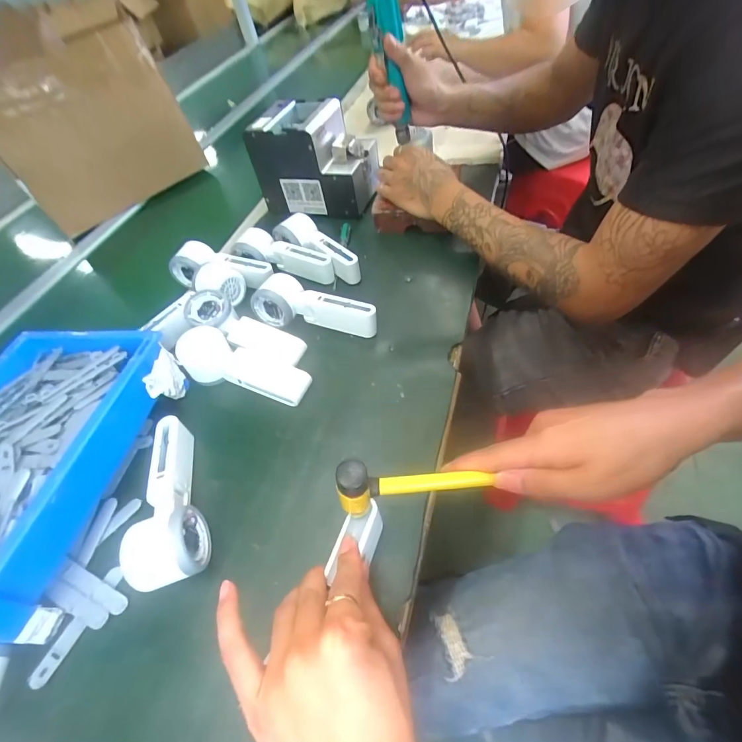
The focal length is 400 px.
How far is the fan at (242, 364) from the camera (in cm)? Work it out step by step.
Opposite edges: (177, 340), (300, 401)
Actual size ≈ 16.4 cm
Size in the image = √((300 − 177)² + (401 − 340)²) = 137 px
Distance = focal length × actual size ÷ size in the image = 400 × 16.4 ÷ 137 = 47.9 cm
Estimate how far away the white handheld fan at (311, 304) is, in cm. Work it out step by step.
Opposite edges: (254, 292), (375, 336)
Actual size ≈ 16.9 cm
Size in the image = √((375 − 254)² + (336 − 292)²) = 129 px
Distance = focal length × actual size ÷ size in the image = 400 × 16.9 ÷ 129 = 52.4 cm
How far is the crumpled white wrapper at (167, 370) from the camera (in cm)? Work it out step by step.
Opposite edges: (164, 347), (164, 396)
Actual size ≈ 5.7 cm
Size in the image = 396 − 347 = 49 px
Distance = focal length × actual size ÷ size in the image = 400 × 5.7 ÷ 49 = 46.5 cm
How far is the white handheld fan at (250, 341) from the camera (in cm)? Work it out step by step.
Opposite edges: (183, 366), (302, 340)
Actual size ≈ 15.3 cm
Size in the image = √((302 − 183)² + (366 − 340)²) = 122 px
Distance = focal length × actual size ÷ size in the image = 400 × 15.3 ÷ 122 = 50.2 cm
